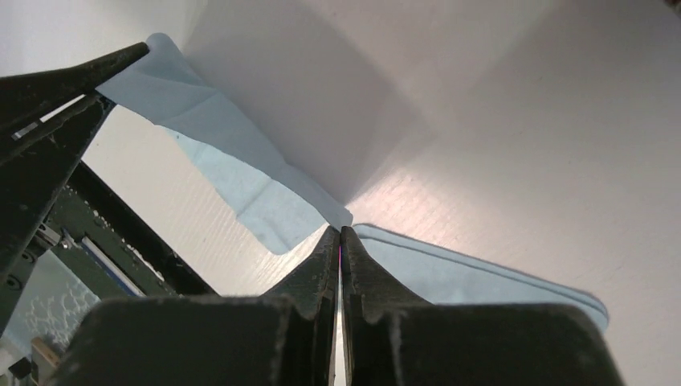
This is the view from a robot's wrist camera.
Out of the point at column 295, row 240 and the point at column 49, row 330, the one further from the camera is the point at column 49, row 330.
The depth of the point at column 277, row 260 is nine inches.
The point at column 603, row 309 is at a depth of six inches.
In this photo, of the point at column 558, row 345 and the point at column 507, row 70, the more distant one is the point at column 507, row 70.
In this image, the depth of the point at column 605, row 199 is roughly six inches.
